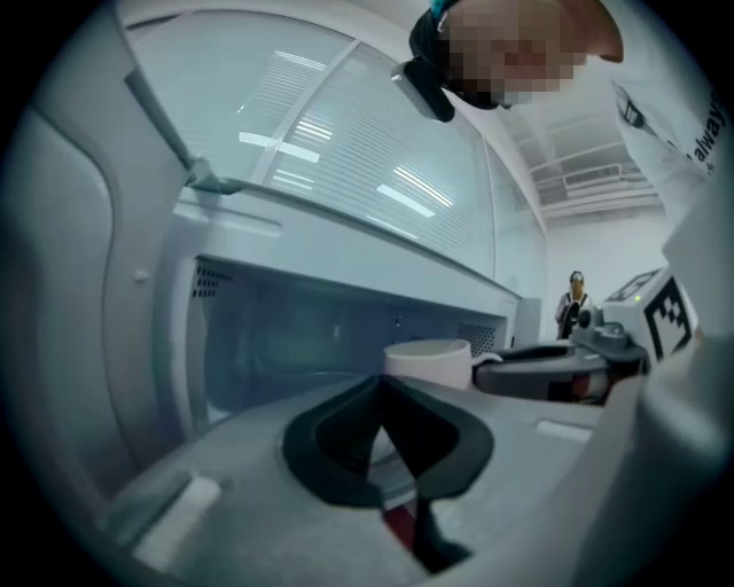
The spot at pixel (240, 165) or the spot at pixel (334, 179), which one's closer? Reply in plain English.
Measured from the camera, the closer of the spot at pixel (334, 179) and the spot at pixel (240, 165) is the spot at pixel (240, 165).
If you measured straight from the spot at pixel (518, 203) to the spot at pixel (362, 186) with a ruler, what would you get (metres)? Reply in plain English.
The distance separating the spot at pixel (518, 203) and the spot at pixel (362, 186) is roughly 1.921 m.
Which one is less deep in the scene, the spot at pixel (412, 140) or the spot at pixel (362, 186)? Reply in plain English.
Of the two, the spot at pixel (412, 140) and the spot at pixel (362, 186), the one nearest the camera is the spot at pixel (362, 186).
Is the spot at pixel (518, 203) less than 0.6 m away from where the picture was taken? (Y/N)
N
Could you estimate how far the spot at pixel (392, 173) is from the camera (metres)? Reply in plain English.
The spot at pixel (392, 173) lies at roughly 0.559 m from the camera.
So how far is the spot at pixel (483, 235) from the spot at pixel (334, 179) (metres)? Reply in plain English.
The straight-line distance between the spot at pixel (483, 235) and the spot at pixel (334, 179) is 0.877 m.
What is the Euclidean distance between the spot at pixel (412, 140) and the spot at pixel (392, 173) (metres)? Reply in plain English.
Measured point to point, the spot at pixel (412, 140) and the spot at pixel (392, 173) are 0.279 m apart.
